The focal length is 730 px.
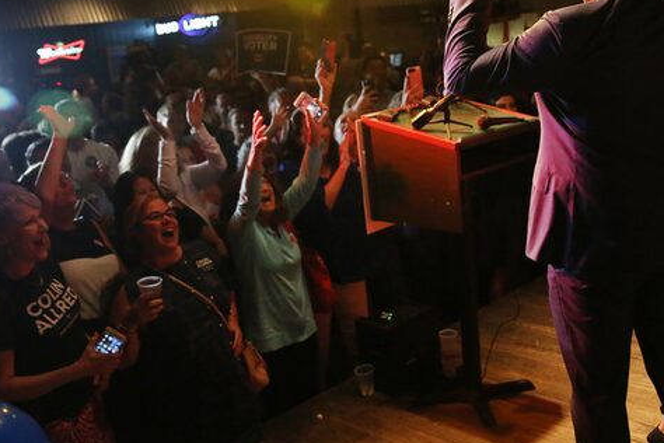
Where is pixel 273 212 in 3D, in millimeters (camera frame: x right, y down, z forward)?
(-254, -42, 3299)

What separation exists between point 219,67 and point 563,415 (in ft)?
23.4

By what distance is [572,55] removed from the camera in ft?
5.63

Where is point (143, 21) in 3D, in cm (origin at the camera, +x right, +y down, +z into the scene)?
(-326, -349, 1303)

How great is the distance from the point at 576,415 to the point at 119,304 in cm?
161

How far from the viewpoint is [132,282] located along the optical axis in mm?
2789

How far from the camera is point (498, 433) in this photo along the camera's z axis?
2.90 m

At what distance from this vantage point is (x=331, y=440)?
303cm

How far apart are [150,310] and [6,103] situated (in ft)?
24.8

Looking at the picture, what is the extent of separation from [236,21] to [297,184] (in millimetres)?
10298

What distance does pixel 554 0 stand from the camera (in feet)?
39.9

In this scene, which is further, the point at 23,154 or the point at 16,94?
the point at 16,94

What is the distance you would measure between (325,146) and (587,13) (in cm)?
216

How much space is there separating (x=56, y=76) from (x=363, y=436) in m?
10.5

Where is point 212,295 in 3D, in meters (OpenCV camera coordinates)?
(-0.47, 0.29, 2.95)

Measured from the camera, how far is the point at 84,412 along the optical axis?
2.70 meters

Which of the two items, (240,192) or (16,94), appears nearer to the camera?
(240,192)

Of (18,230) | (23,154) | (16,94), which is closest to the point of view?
(18,230)

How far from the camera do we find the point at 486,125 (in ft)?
9.04

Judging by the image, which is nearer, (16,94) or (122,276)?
(122,276)

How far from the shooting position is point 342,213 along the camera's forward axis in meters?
3.70

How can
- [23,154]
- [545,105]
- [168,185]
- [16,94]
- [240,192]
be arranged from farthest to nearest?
[16,94] > [23,154] > [168,185] > [240,192] > [545,105]

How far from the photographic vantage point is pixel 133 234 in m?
2.89
